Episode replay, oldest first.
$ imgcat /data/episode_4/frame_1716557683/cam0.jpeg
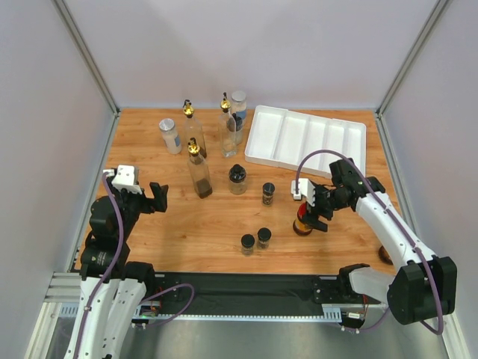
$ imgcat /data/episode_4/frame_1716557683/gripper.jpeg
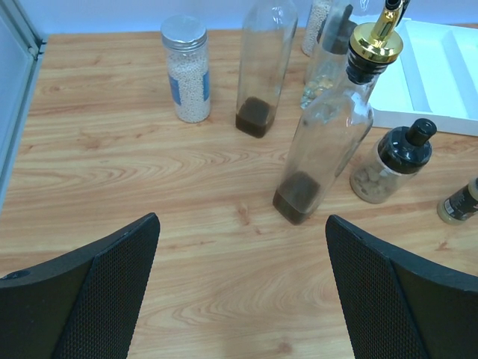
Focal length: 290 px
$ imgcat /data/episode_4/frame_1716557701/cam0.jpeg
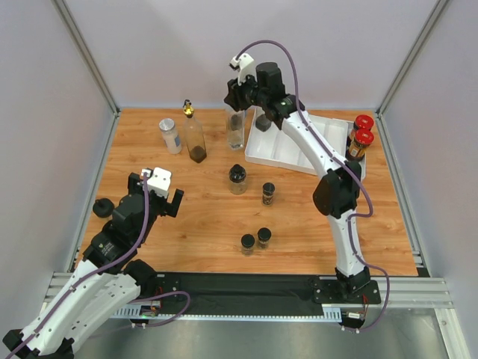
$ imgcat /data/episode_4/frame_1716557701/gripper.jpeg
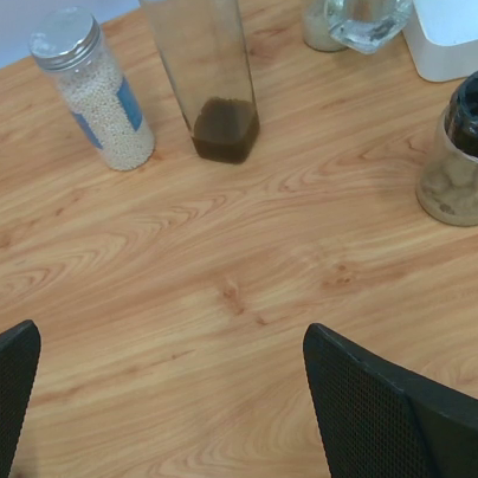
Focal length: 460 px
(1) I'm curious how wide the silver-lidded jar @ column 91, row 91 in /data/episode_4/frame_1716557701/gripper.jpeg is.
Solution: About 2.2 inches.
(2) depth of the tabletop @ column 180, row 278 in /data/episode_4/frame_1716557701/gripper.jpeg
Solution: About 16.2 inches.
